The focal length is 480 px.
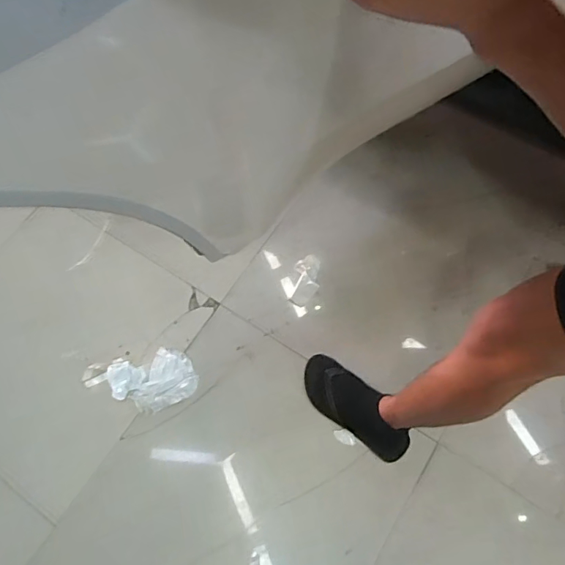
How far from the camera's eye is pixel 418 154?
4.477 ft

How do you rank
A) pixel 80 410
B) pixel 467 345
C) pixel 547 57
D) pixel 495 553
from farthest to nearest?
1. pixel 80 410
2. pixel 495 553
3. pixel 467 345
4. pixel 547 57

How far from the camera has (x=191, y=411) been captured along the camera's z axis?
114.3 cm

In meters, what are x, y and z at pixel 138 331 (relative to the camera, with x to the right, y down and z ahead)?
(-0.375, 0.129, 1.251)

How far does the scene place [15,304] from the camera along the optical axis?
3.986 ft

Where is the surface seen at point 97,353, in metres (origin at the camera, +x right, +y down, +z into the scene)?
(-0.464, 0.179, 1.204)

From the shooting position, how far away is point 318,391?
3.519 feet

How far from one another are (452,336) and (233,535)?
0.680 meters

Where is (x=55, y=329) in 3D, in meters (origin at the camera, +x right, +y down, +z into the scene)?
(-0.574, 0.120, 1.215)

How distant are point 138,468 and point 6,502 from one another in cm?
30.2

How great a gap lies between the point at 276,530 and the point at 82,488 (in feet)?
1.432

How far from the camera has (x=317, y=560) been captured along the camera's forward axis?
1.002 m

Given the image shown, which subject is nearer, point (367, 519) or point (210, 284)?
point (367, 519)

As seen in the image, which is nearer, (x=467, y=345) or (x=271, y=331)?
(x=467, y=345)

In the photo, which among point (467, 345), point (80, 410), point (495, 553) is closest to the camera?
point (467, 345)

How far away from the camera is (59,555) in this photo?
40.06 inches

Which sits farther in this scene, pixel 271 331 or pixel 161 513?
pixel 271 331

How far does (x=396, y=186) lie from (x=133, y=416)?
0.911 meters

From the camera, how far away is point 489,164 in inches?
51.64

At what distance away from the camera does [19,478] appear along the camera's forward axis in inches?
42.23

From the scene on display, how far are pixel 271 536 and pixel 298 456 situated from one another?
173 mm

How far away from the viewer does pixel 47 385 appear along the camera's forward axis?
1150mm

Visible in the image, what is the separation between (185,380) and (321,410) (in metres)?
0.329
